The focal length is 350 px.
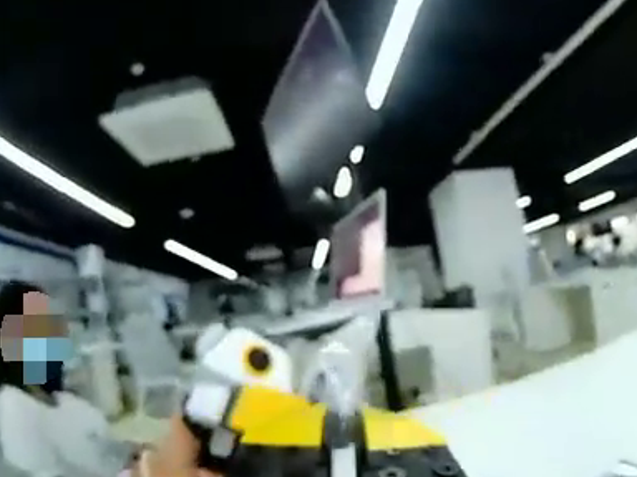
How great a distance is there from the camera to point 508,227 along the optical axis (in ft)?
13.128

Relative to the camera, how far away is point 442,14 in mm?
2080

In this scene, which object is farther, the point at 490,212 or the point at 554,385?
the point at 490,212

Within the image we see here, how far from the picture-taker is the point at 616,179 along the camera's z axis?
4.117m

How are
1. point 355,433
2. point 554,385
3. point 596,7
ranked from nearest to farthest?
1. point 355,433
2. point 554,385
3. point 596,7

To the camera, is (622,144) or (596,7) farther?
(622,144)

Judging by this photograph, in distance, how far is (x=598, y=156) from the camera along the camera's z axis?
390.4cm

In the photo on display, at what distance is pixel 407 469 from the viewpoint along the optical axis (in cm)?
6.5

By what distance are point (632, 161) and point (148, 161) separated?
6335 mm

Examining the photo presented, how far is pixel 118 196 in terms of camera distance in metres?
3.959

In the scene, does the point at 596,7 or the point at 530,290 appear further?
the point at 530,290

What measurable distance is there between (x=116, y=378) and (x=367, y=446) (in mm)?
3745

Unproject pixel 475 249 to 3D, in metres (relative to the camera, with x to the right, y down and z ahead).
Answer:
(1.881, 0.118, 3.949)

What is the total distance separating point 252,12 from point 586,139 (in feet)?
14.246

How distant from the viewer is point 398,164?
4.391 meters

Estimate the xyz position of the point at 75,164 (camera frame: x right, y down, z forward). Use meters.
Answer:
(-2.667, -0.828, 3.124)

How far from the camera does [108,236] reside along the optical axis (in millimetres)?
4921

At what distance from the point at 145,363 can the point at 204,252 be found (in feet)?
14.242

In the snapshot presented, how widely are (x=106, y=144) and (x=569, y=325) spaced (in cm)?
467.0

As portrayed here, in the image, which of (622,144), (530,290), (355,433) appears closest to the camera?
(355,433)

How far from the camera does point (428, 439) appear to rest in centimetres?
7.8

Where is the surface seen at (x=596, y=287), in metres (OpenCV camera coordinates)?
(2.252, 0.376, 2.197)

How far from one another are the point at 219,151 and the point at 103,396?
8.927 ft
